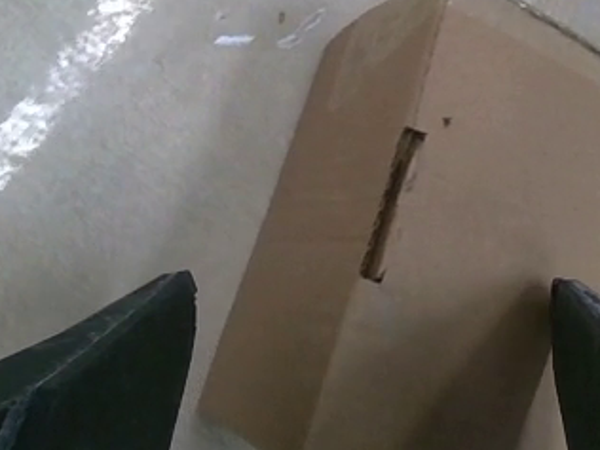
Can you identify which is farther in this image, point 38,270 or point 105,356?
point 38,270

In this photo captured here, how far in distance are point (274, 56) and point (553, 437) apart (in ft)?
0.377

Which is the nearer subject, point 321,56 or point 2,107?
point 2,107

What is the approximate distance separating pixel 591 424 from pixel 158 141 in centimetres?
11.8

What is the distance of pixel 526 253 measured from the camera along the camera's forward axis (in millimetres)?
147

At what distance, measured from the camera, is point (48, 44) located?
17.5 centimetres

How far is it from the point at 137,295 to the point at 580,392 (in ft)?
0.255

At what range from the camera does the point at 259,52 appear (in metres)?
0.193

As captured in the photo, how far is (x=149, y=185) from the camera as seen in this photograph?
183 millimetres

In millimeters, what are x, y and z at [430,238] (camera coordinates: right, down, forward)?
(25, 2, 139)

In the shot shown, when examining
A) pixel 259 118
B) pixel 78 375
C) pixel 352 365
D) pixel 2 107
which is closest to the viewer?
pixel 78 375

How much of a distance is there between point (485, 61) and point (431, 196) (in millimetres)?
31

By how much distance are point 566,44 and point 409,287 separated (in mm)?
64

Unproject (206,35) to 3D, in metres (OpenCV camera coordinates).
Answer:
(-0.023, -0.048, 0.188)

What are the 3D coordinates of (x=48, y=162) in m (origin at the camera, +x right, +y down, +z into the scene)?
(-0.056, -0.014, 0.175)

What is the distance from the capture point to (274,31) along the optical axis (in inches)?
7.65

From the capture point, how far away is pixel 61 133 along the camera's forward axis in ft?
0.578

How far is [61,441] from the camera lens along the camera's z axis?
0.098 metres

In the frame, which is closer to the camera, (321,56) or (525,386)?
(525,386)

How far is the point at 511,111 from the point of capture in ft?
0.480

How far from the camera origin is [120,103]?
18.1cm

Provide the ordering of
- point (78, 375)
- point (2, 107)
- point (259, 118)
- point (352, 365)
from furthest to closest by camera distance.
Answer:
point (259, 118) → point (2, 107) → point (352, 365) → point (78, 375)
